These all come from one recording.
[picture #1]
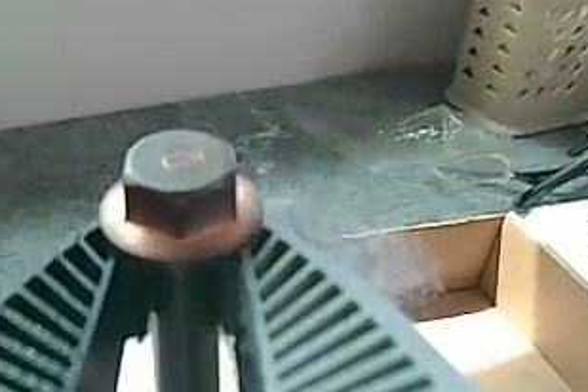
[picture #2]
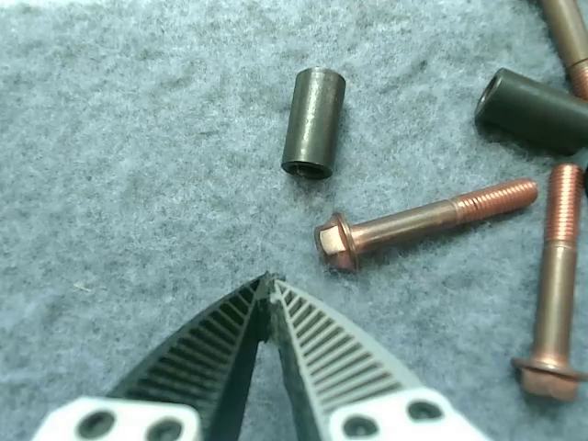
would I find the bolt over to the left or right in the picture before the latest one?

Left

